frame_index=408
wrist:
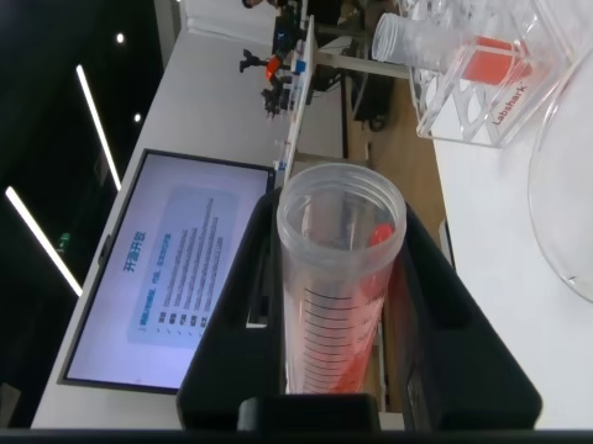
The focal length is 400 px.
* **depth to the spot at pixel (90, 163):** 5.4 m
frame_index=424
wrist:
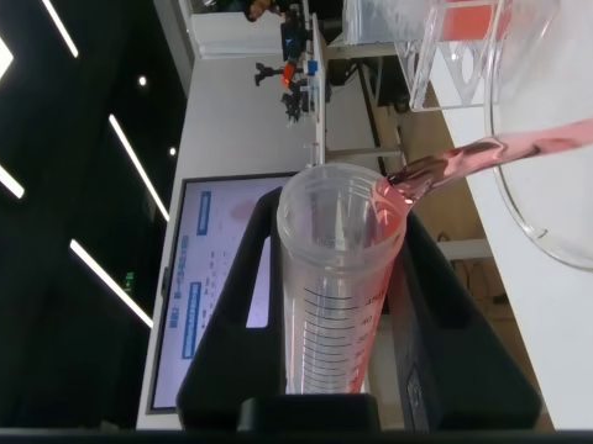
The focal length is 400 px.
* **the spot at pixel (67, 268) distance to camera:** 4.5 m
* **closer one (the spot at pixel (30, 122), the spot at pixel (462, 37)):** The spot at pixel (462, 37)
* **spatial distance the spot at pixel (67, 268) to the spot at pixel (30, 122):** 1.6 m
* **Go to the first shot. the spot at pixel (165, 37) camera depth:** 6.0 m
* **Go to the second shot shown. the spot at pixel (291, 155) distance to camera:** 4.0 m
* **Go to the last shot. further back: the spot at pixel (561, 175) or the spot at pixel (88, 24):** The spot at pixel (88, 24)
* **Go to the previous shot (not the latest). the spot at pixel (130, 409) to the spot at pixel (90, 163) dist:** 3.8 m
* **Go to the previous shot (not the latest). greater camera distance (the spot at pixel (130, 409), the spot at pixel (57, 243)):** The spot at pixel (57, 243)
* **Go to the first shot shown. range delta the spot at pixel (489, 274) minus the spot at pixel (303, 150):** -4.0 m
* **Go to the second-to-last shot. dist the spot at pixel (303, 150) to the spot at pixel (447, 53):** 4.1 m
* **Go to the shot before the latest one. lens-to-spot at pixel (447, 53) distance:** 0.3 m
